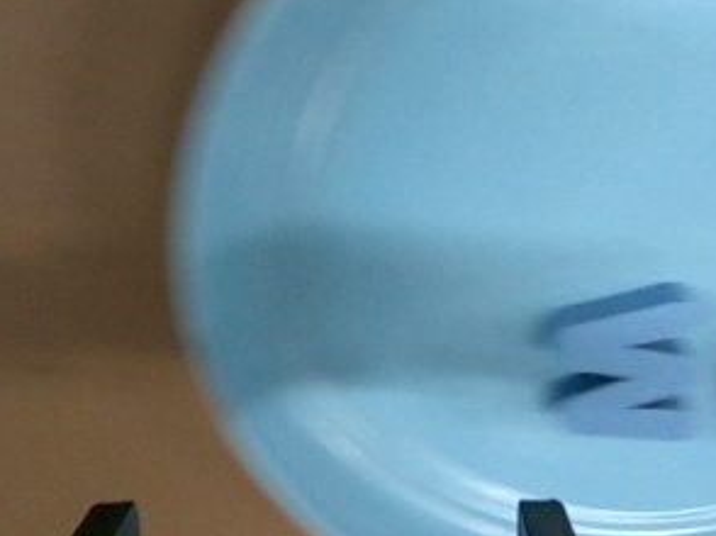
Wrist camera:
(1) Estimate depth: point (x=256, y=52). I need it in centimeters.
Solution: 16.7 centimeters
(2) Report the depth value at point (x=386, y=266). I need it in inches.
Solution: 8.1 inches
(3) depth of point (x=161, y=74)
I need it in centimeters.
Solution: 19.3 centimeters
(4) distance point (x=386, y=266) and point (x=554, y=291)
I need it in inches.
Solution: 1.5 inches
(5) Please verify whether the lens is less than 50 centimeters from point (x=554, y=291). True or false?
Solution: True
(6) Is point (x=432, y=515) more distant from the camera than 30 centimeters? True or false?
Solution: False
